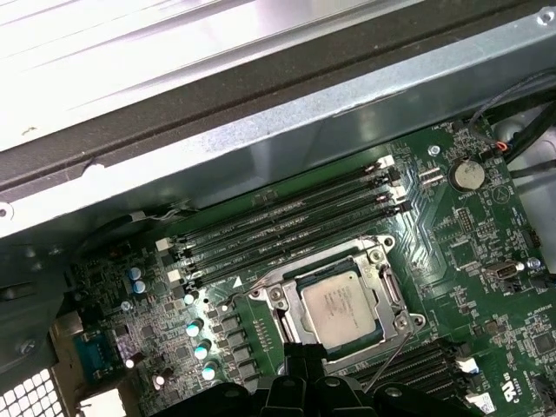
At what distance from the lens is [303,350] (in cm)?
13.6

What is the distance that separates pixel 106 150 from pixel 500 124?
0.890 ft

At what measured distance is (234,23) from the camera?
0.26 m

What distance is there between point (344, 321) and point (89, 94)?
24.5cm

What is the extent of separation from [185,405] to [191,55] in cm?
24.1

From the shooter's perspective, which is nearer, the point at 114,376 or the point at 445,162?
the point at 114,376

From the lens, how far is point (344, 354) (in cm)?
22.2

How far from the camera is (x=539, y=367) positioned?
22.7 centimetres

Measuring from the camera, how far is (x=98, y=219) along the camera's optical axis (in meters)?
0.16

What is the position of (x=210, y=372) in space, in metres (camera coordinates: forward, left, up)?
(0.215, 0.042, -0.100)

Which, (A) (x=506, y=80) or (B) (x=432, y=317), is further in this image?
(B) (x=432, y=317)

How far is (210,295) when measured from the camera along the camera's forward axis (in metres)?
0.23

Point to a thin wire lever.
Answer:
(387, 363)

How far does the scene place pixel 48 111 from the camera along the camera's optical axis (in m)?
0.26

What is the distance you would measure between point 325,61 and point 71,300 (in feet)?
0.70

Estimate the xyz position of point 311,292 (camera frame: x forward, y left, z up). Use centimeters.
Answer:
(21.9, -2.1, -5.0)

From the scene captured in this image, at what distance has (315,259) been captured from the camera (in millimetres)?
226
